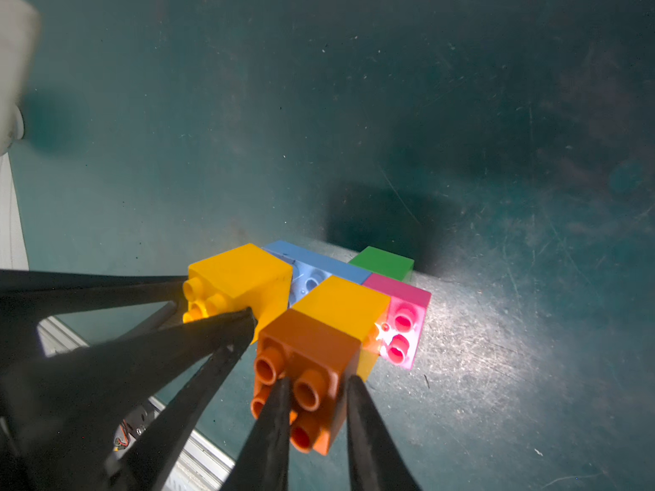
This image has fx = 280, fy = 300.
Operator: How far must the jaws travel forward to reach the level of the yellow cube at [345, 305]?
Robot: It's 26 mm.
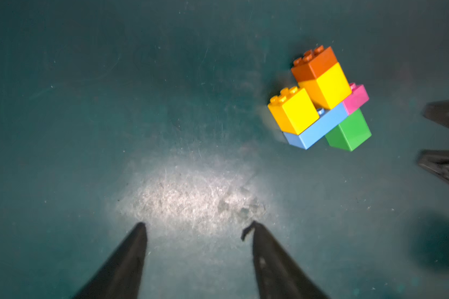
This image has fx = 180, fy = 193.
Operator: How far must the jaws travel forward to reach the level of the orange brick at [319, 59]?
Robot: It's 145 mm.
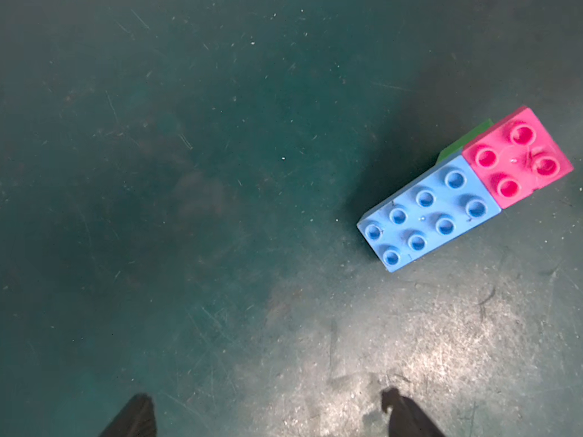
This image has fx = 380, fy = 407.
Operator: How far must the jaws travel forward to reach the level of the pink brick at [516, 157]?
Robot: It's 90 mm.
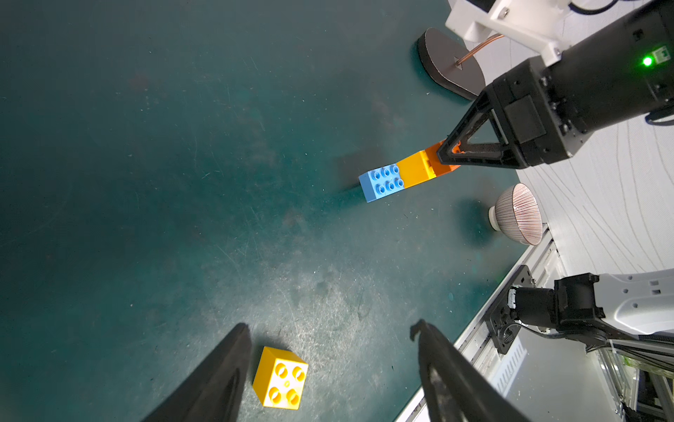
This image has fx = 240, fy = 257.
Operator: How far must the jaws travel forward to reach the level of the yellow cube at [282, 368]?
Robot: It's 52 mm.
